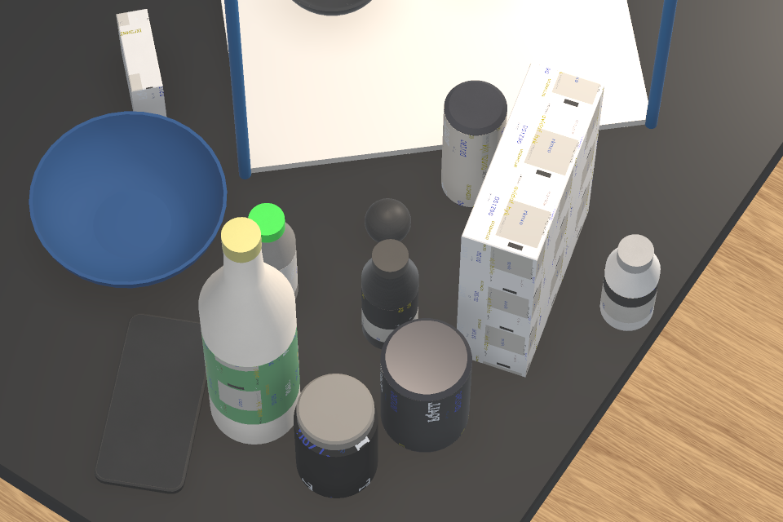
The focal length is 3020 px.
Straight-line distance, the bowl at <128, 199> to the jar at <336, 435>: 0.34 m.
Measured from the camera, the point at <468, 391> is 2.46 m away.
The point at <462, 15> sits 2.70 m from the camera.
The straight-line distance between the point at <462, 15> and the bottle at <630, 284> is 0.34 m.
